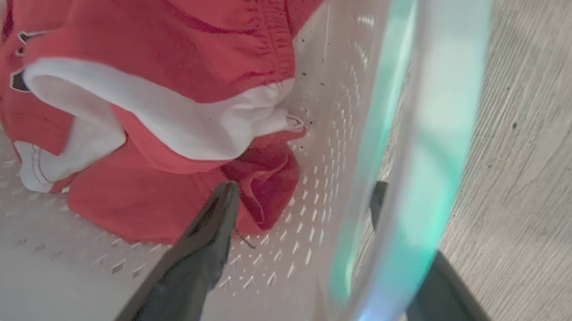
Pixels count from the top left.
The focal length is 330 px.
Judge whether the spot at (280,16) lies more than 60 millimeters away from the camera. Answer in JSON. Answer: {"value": true}
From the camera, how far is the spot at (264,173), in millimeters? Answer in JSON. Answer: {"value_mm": 181}
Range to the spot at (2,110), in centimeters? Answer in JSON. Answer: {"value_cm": 18.9}
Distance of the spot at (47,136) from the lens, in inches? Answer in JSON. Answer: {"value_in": 7.2}
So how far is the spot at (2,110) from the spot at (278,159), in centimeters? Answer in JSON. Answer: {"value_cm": 16.2}
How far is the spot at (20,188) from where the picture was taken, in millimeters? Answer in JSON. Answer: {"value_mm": 191}
